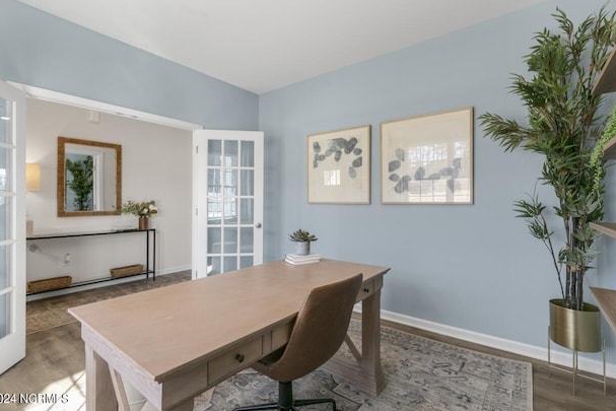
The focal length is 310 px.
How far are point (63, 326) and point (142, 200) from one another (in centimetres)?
218

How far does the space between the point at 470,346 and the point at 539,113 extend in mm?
1829

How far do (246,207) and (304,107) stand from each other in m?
1.41

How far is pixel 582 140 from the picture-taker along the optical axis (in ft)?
6.40

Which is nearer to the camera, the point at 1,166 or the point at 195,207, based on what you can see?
the point at 1,166

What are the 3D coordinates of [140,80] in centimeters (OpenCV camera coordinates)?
(-164, -122, 296)

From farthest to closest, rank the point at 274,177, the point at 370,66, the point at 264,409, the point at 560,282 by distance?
1. the point at 274,177
2. the point at 370,66
3. the point at 560,282
4. the point at 264,409

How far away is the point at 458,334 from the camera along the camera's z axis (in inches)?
105

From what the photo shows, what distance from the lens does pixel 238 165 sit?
367 cm

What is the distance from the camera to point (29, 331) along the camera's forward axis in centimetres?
275

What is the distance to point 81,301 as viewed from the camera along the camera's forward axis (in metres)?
3.58

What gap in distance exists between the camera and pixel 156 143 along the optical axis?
4824 millimetres

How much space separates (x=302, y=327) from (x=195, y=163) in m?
2.82

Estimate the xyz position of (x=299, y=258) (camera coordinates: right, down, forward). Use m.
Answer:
(-0.06, 0.37, 2.14)

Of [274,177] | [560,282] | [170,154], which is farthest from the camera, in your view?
[170,154]

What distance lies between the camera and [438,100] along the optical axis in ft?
8.97

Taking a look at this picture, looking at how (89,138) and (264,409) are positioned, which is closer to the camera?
(264,409)

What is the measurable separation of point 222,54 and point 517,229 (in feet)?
10.1

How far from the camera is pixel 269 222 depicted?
4062 millimetres

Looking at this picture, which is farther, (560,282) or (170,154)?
(170,154)

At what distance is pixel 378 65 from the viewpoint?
10.2ft

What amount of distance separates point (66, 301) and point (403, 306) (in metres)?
3.82

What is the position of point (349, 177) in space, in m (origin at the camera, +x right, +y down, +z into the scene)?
(0.44, -0.31, 3.29)
